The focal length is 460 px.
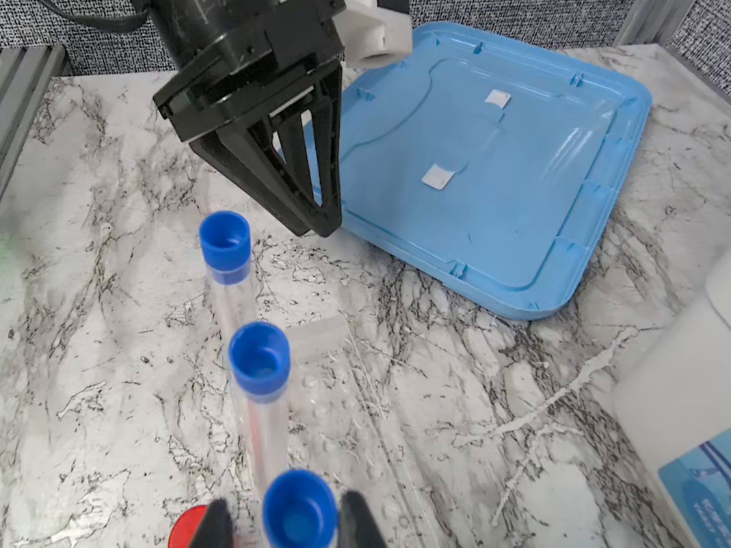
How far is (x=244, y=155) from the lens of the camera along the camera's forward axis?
8.07 inches

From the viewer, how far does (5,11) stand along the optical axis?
17.46 inches

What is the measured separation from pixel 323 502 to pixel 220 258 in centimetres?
7.1

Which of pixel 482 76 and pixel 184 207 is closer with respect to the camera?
pixel 184 207

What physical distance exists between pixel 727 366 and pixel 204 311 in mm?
270

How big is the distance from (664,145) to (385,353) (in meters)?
0.351

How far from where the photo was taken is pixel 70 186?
0.354 meters

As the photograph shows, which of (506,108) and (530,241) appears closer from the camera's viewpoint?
(530,241)

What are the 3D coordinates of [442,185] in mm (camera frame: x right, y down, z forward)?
(60, -70, 402)

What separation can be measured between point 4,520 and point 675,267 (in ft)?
1.516

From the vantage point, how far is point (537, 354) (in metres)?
0.325

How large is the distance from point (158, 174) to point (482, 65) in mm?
365

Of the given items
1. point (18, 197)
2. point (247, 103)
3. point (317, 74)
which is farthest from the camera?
point (18, 197)

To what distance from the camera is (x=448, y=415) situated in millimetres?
289

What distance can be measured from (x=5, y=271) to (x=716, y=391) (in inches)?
16.45

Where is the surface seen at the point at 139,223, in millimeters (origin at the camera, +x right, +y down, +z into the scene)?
(-182, -39, 342)

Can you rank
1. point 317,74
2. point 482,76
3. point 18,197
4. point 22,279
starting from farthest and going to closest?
point 482,76 → point 18,197 → point 22,279 → point 317,74

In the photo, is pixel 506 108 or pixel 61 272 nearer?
pixel 61 272

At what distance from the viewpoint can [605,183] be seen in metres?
0.424

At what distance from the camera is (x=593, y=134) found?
470mm

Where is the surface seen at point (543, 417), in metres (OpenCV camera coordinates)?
(0.100, 0.079, 0.299)

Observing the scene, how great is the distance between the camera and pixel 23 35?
0.466 m

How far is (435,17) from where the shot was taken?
0.592m
